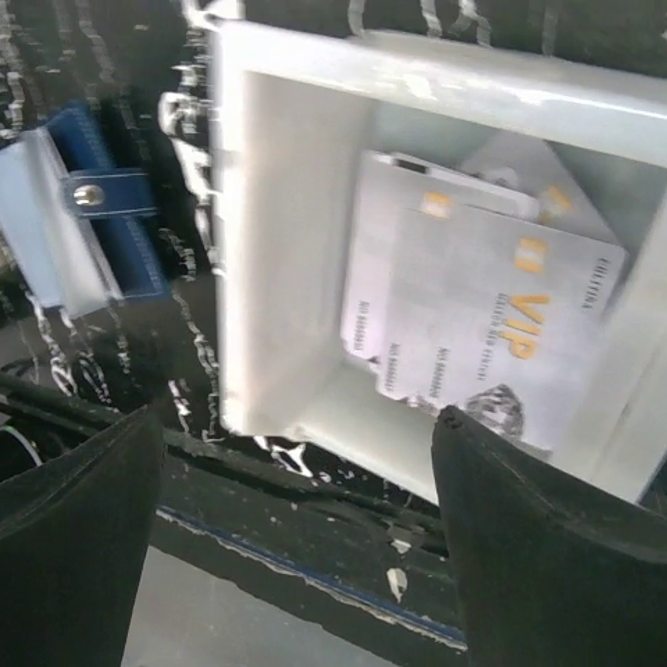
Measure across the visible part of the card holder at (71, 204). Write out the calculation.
Real size ~ 9.7 cm
Opposite edges: (33, 129), (122, 299)
Apparent size = sqrt((122 - 33)**2 + (299 - 129)**2) = 192 px
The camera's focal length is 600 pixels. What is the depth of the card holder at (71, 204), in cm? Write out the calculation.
Depth = focal length * real size / apparent size = 600 * 9.7 / 192 = 30.3 cm
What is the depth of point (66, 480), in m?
0.094
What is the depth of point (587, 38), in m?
0.172
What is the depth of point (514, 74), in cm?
11.8
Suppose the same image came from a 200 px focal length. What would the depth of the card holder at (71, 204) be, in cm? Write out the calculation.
Depth = focal length * real size / apparent size = 200 * 9.7 / 192 = 10.1 cm
